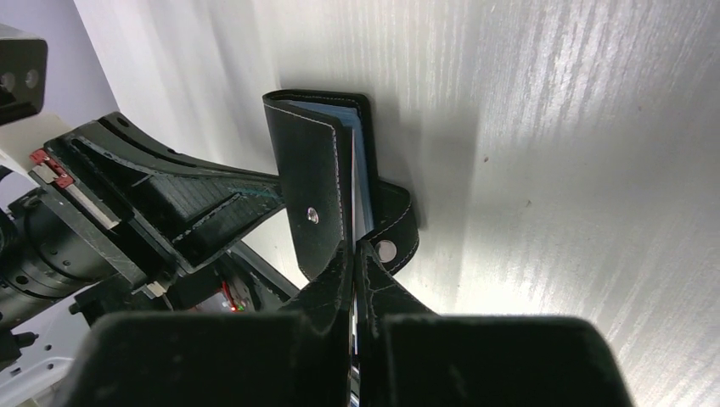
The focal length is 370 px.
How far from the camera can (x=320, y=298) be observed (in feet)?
0.280

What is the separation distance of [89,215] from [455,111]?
190 mm

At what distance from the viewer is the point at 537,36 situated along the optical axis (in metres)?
0.100

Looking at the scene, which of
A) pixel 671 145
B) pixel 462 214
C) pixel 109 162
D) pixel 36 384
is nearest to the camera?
pixel 671 145

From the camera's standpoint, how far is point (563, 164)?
110mm

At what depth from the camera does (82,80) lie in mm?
561

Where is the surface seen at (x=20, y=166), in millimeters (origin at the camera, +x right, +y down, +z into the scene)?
(-163, -19, 176)

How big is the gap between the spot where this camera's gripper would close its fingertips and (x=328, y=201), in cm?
3.4

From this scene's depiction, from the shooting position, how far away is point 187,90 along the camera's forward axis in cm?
32.2

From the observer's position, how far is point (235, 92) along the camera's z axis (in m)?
0.253

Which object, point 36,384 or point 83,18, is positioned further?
point 83,18

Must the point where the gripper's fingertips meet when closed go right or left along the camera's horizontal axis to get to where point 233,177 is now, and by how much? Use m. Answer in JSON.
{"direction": "left", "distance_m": 0.073}

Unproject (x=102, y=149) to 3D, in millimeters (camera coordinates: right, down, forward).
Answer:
(-132, -29, 188)

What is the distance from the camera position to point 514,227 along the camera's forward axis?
0.132m

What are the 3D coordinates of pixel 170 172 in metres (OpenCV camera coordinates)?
(-0.105, -0.018, 0.204)

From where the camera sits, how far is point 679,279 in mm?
99

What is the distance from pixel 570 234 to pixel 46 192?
23.6 centimetres

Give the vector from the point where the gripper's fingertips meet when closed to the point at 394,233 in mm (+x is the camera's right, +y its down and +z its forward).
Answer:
(17, -5, 5)

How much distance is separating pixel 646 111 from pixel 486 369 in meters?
0.092

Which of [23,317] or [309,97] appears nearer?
[309,97]

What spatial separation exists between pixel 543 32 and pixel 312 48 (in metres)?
0.107

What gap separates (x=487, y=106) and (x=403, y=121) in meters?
0.038

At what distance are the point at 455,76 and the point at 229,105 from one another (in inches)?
7.71

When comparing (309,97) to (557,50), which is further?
(309,97)

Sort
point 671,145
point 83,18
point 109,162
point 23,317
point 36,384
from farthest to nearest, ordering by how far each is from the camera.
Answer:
point 83,18
point 36,384
point 23,317
point 109,162
point 671,145

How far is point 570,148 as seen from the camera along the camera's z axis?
4.18 inches

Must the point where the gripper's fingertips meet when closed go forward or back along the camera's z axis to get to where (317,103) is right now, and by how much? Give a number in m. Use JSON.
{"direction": "forward", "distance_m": 0.024}
